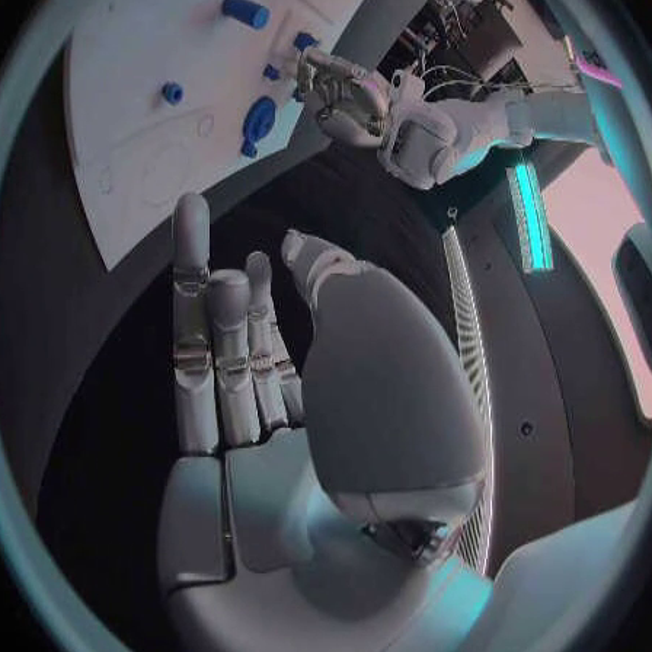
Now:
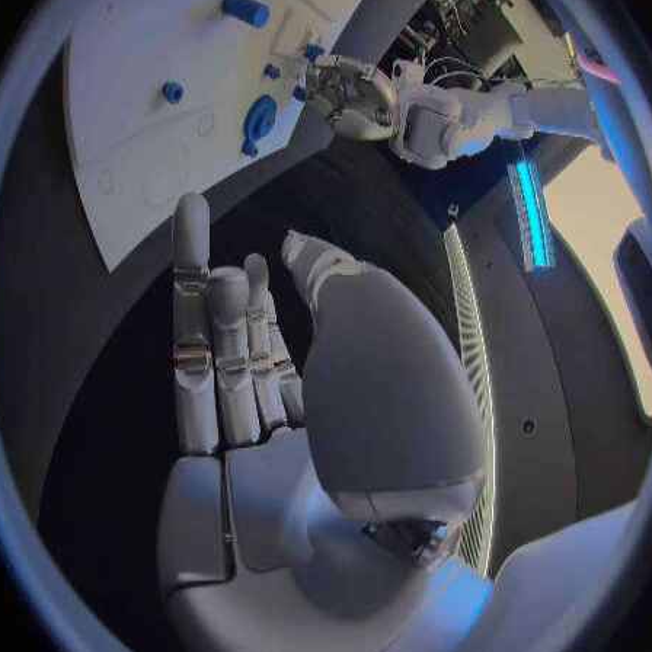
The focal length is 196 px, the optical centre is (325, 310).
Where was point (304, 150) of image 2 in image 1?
[304, 151]
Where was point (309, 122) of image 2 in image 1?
[308, 124]
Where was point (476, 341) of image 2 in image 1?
[475, 343]
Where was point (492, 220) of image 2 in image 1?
[491, 222]
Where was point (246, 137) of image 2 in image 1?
[246, 138]
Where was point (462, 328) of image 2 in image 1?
[460, 330]
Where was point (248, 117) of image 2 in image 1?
[247, 117]
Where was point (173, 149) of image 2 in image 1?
[173, 149]
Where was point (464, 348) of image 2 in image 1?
[463, 351]
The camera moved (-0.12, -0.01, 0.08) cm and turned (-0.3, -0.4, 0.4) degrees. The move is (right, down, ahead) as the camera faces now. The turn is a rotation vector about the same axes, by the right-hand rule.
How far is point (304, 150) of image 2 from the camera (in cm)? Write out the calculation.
Same point in image 1: (304, 151)
Lens distortion: too large to triangulate
Estimated depth ≈ 54.1 cm
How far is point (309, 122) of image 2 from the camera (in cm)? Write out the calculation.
Same point in image 1: (308, 124)
Lens distortion: small
With the camera's turn undone = (308, 124) rotated by (0.3, 0.4, -0.4) degrees = (308, 122)
Shift in x = 308 − 309 = -1 px, too small to triangulate
Estimated depth ≈ 41.6 cm
